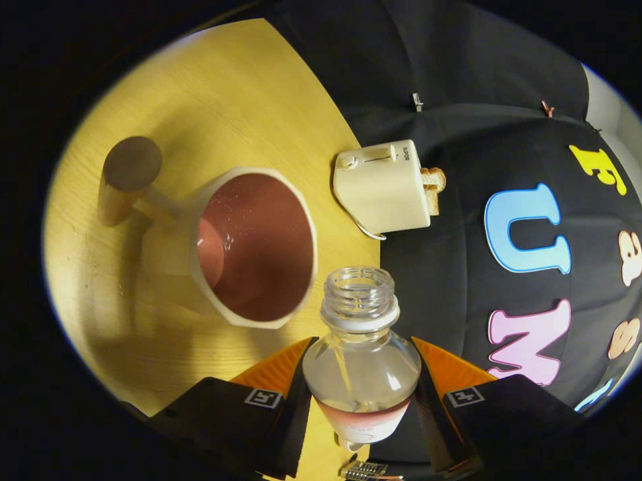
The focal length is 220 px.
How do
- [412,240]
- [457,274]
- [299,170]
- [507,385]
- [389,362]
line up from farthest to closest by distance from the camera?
[412,240]
[457,274]
[299,170]
[389,362]
[507,385]

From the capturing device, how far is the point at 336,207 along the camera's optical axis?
427 millimetres

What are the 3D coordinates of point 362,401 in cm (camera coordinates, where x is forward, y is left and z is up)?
(7.4, -1.4, -8.6)

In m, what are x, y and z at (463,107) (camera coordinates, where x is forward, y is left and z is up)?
(0.673, -0.607, 0.741)

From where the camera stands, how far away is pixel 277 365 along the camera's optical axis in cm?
10.0

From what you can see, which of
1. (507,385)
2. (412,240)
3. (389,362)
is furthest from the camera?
(412,240)

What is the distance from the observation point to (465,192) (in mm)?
571

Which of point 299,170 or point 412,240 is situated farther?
point 412,240

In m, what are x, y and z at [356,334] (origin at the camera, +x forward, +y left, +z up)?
(0.084, -0.013, -0.046)

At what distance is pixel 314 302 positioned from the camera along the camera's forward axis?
0.302 m

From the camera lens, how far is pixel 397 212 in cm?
38.7

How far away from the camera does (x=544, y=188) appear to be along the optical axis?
417mm

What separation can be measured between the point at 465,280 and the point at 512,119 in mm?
909

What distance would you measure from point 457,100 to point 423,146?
1.188 ft

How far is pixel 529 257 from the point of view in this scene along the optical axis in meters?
0.401

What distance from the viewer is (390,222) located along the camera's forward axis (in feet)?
1.407

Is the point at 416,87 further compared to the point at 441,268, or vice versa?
the point at 416,87

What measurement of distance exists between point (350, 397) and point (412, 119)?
113.1cm

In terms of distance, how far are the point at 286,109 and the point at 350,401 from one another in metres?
0.416

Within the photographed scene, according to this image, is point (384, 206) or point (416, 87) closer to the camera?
point (384, 206)

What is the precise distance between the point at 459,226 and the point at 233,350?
0.636m

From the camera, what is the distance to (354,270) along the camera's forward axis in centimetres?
9.6

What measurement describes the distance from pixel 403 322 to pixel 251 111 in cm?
63.2
